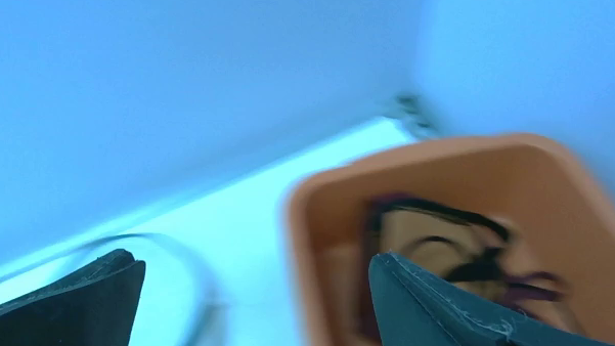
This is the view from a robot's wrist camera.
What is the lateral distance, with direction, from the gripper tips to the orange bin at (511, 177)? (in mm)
Should be 261 millimetres to the right.
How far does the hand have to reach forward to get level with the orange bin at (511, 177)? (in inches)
9.2 inches in the pointing direction.
